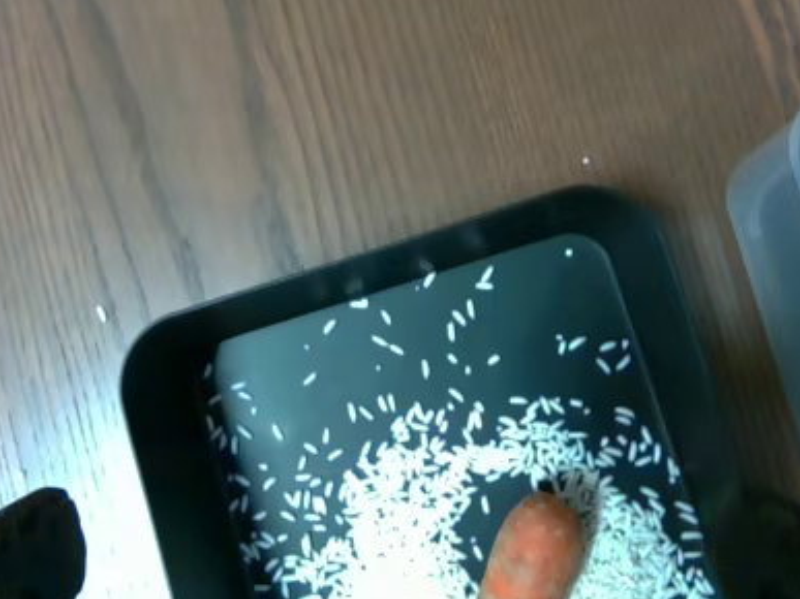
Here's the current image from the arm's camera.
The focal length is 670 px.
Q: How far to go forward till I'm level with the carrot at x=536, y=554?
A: 8.8 centimetres.
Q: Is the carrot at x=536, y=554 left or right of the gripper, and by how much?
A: Right 4.8 centimetres.
